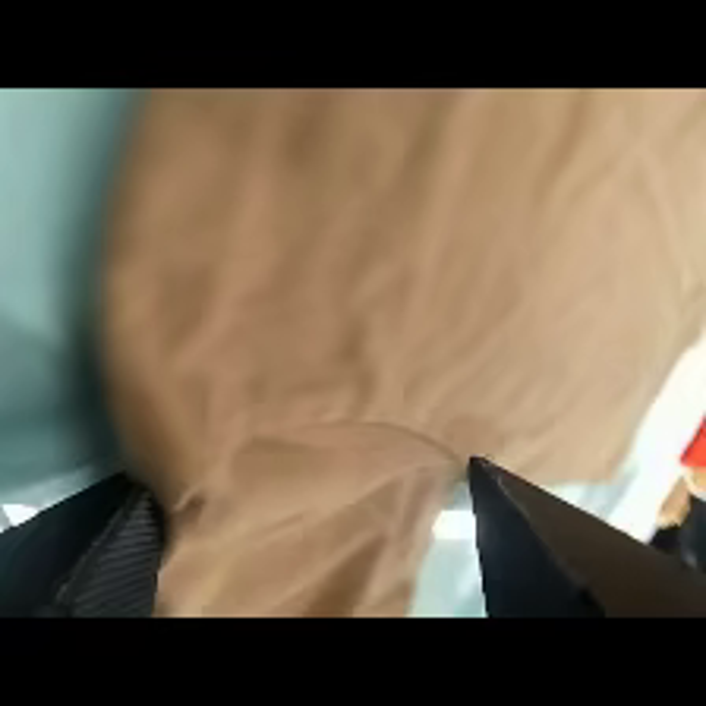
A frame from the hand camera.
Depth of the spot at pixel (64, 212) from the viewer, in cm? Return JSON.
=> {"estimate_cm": 12.8}
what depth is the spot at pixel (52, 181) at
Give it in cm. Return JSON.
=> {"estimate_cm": 12.4}
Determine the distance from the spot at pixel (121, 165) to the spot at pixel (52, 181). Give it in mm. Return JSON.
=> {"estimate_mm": 13}
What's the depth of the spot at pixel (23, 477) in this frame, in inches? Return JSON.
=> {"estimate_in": 5.9}
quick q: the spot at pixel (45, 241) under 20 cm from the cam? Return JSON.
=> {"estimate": true}
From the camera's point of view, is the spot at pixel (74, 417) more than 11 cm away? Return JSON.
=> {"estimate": true}
